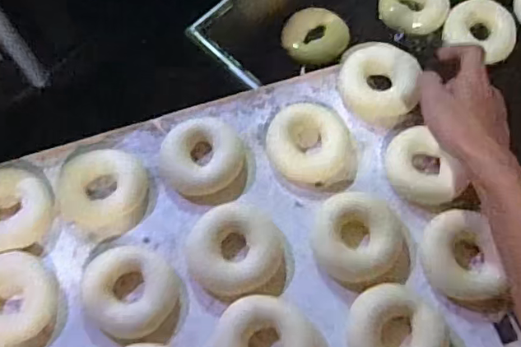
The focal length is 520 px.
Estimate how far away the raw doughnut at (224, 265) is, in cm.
49.6
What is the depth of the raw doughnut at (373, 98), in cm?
55.3
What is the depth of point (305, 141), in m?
0.521
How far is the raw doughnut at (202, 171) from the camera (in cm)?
53.9
